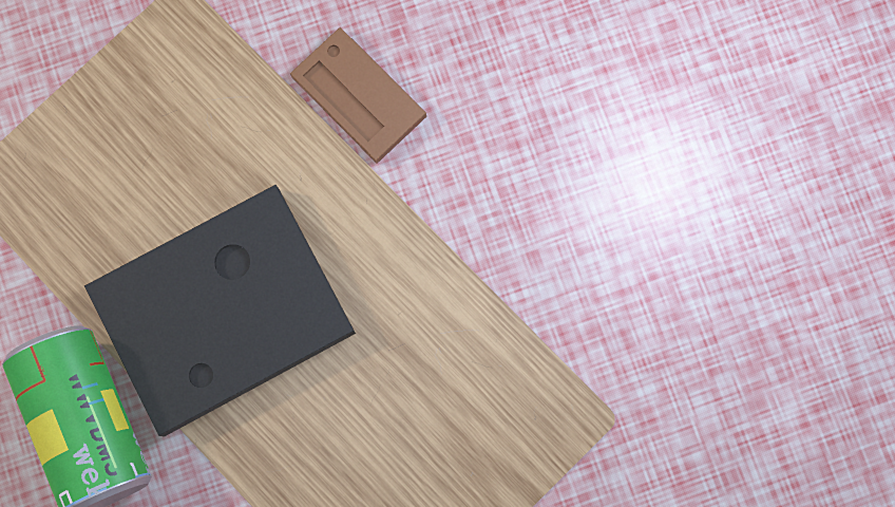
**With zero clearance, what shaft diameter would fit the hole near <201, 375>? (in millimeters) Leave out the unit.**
18

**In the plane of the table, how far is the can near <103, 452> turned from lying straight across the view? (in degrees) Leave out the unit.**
66

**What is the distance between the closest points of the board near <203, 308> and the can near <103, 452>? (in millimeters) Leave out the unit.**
10

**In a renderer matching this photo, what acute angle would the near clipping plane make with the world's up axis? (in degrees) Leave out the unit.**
81

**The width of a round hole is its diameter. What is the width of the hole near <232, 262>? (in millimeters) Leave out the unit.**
26

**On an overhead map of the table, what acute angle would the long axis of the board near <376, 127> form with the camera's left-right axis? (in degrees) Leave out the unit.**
46

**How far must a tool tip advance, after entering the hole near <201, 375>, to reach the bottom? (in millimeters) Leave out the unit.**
4

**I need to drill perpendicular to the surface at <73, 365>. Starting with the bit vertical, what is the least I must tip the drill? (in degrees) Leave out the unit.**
35

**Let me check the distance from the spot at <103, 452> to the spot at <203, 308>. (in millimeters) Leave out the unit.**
126

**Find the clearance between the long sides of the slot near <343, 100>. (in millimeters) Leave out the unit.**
17

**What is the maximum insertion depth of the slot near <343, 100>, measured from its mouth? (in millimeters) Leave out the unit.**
4

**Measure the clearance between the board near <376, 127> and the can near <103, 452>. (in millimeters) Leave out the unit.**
235

